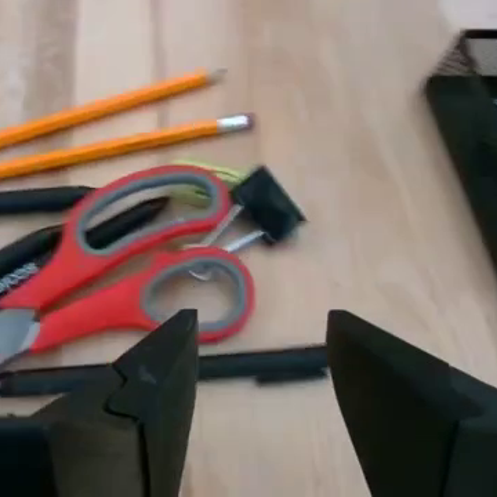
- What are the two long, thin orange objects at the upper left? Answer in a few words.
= Two pencils
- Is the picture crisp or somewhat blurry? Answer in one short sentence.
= The picture is somewhat blurry.
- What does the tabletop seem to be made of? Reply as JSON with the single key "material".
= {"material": "wood"}
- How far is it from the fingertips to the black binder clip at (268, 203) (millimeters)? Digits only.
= 97
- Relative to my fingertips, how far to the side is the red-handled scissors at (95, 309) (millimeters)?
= left by 58
